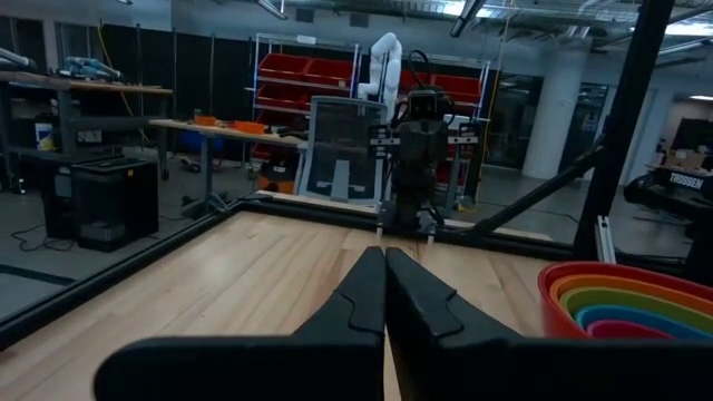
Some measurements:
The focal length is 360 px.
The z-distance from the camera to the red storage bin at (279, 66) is 148.8 in.
